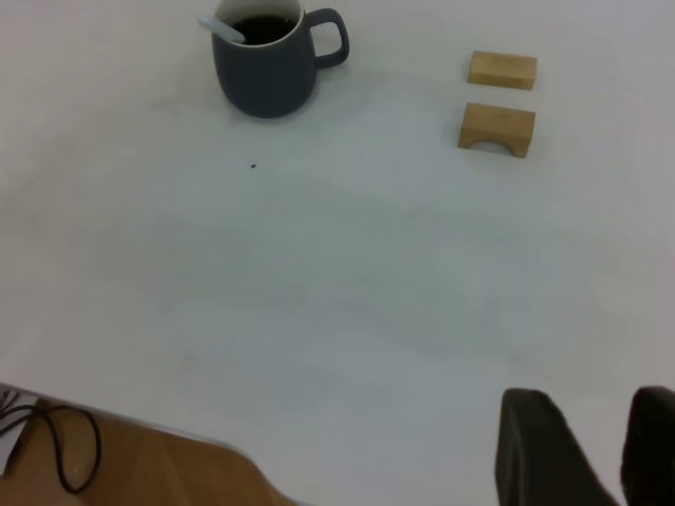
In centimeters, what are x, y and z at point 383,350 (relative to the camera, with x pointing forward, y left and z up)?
(48.9, -3.9, -7.0)

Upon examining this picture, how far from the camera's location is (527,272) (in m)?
0.518

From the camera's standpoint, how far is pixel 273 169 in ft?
1.904

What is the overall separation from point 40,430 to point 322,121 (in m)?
0.960

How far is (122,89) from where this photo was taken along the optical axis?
2.089 feet

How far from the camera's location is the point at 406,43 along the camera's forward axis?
655 mm

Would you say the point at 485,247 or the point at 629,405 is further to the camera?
the point at 485,247

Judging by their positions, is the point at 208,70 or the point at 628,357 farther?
the point at 208,70

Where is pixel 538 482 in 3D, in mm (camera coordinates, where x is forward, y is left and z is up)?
(92, -29, -32)

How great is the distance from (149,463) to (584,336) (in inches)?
37.21

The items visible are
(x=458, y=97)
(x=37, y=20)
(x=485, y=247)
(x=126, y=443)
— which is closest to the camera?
(x=485, y=247)

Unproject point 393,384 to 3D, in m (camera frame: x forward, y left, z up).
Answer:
(0.475, -0.045, -0.093)

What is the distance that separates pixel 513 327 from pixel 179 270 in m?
0.271

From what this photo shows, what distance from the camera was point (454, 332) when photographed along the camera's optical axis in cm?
49.4

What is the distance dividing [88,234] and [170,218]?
0.070 meters

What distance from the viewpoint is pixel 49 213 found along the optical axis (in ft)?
1.852

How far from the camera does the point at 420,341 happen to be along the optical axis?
49.1 cm

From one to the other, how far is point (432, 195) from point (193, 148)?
225 millimetres

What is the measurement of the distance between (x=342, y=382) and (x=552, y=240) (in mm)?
211

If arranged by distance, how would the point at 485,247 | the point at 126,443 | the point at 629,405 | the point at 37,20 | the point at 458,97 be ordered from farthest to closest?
the point at 126,443, the point at 37,20, the point at 458,97, the point at 485,247, the point at 629,405

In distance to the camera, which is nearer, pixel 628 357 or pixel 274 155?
pixel 628 357

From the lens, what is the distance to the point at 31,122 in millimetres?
619

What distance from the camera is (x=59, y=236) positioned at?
552mm
